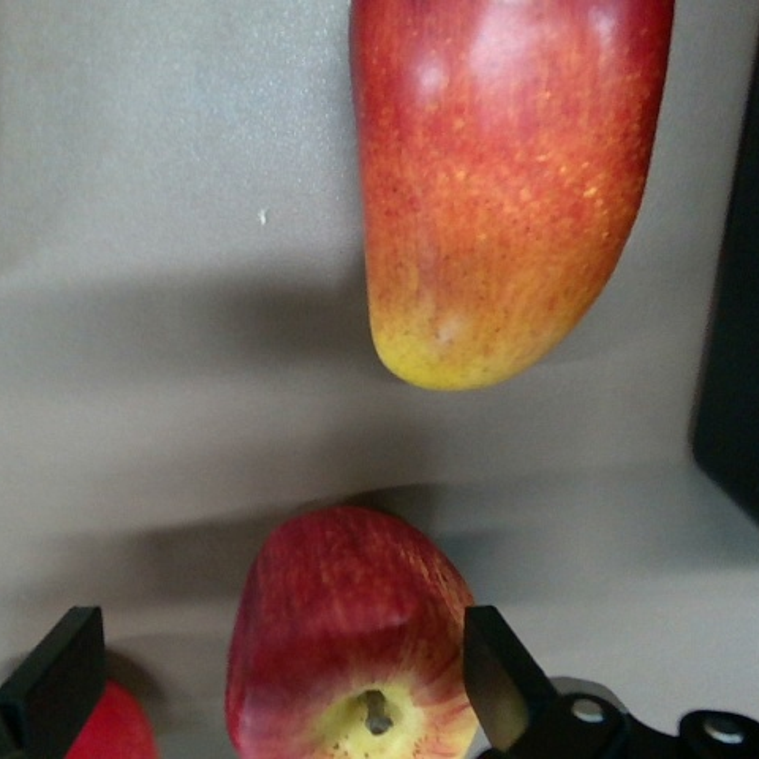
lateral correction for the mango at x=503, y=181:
right
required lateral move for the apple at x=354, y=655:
right
